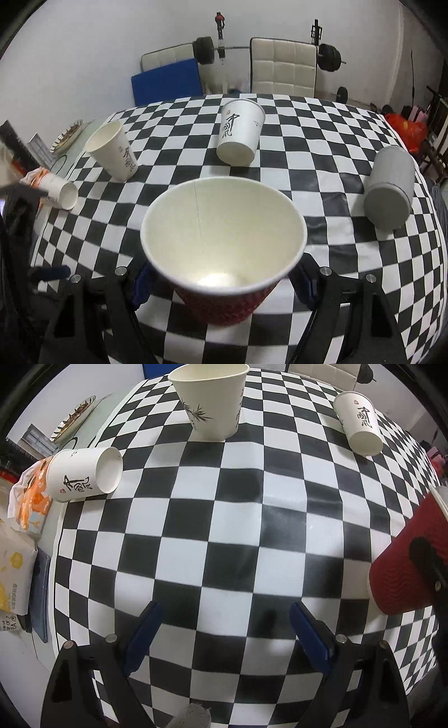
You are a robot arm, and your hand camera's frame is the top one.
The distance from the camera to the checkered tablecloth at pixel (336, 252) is 165 mm.
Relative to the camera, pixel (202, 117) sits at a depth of 346 mm.
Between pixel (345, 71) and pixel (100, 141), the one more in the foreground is pixel (100, 141).
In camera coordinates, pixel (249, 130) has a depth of 221 mm.
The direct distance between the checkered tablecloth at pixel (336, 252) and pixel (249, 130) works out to 193 mm.
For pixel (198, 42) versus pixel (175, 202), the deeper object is pixel (198, 42).
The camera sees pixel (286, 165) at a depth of 247 mm.
